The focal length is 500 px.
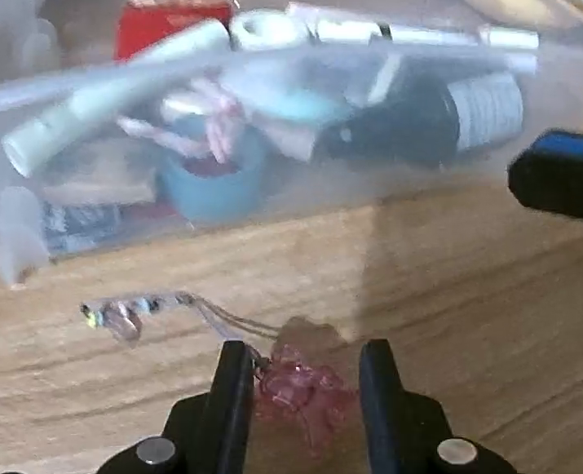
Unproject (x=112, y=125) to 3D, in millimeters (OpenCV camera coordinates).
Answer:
(-48, -30, 127)

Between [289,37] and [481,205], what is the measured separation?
0.119m

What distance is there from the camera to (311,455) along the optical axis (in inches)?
5.27

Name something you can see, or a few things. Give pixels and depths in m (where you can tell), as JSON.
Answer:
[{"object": "thin wire keychain", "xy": [138, 312]}, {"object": "pink charm", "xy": [303, 397], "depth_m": 0.143}]

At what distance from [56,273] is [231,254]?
0.208 feet

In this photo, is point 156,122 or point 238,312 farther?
point 238,312

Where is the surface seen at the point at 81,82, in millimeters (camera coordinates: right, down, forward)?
(-52, -38, 112)

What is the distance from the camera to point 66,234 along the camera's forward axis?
0.157m

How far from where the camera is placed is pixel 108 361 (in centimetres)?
14.6

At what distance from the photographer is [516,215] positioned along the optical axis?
0.205 meters

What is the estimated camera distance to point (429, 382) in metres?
0.152

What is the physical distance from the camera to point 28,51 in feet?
0.672

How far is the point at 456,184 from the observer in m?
0.210

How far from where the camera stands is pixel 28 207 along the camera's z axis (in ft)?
0.457

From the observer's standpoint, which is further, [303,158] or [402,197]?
[402,197]

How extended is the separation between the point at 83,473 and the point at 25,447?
0.020 metres

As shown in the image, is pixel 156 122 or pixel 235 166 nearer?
pixel 156 122

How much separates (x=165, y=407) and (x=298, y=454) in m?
0.041
